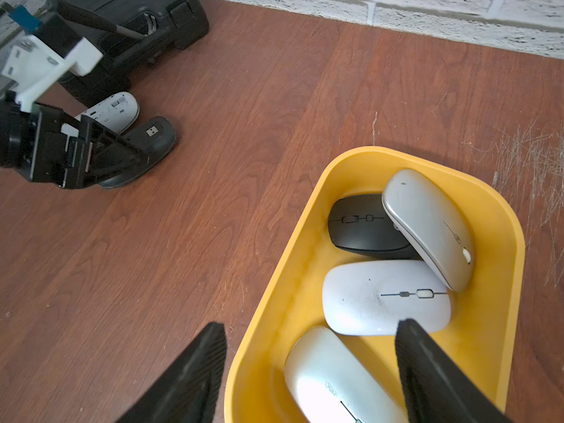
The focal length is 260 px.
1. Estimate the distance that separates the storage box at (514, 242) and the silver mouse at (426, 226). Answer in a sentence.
The storage box and the silver mouse at (426, 226) sit about 6.1 cm from each other.
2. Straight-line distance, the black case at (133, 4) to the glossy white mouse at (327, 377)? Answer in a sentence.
From the black case to the glossy white mouse at (327, 377) it is 53.6 cm.
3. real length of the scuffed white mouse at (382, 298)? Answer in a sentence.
Tip to tip, the scuffed white mouse at (382, 298) measures about 11.0 cm.
